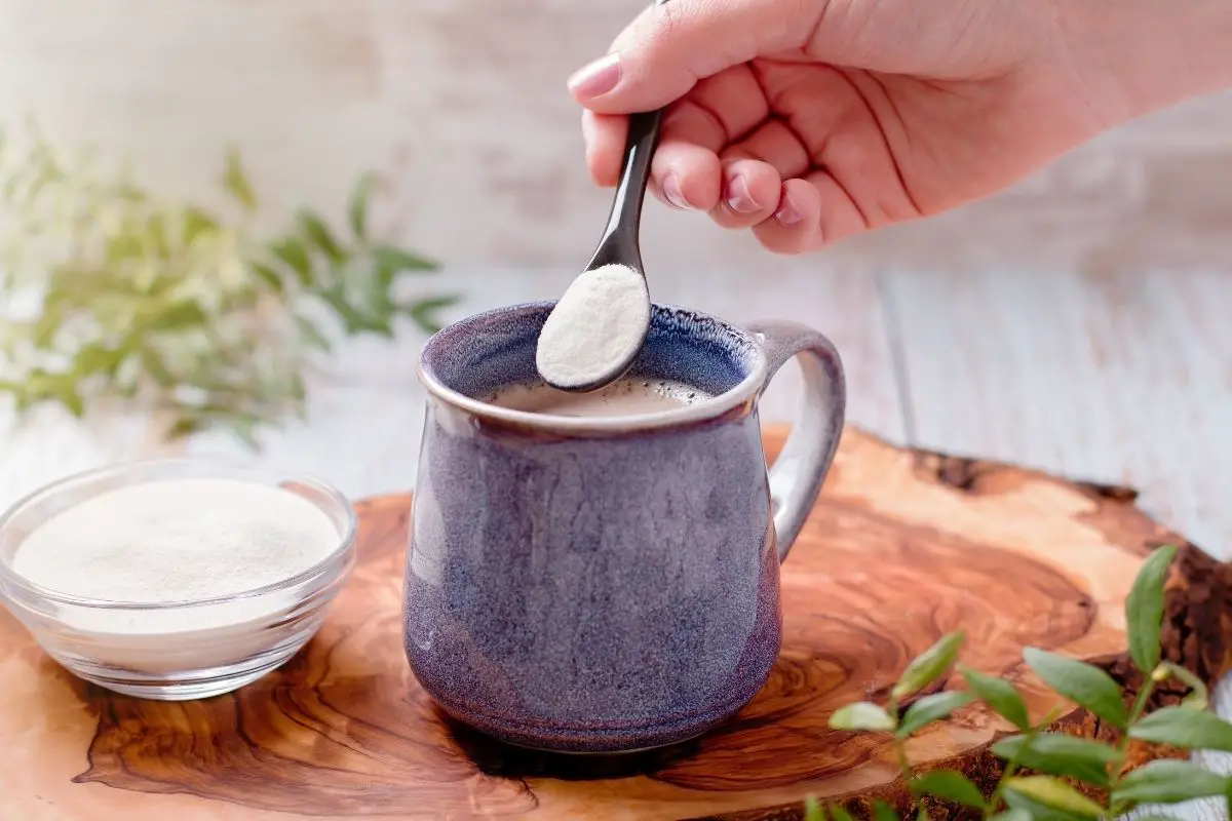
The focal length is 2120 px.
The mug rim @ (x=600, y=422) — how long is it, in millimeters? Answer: 75 mm
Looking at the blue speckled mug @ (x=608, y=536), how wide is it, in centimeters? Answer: 10.5 cm
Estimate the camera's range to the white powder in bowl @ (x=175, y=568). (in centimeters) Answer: 52.8 cm
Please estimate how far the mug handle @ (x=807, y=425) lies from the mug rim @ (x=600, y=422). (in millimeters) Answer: 105 mm
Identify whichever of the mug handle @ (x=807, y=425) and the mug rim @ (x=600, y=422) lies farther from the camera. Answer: the mug handle
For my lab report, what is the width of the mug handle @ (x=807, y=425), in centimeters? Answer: 2.2 cm
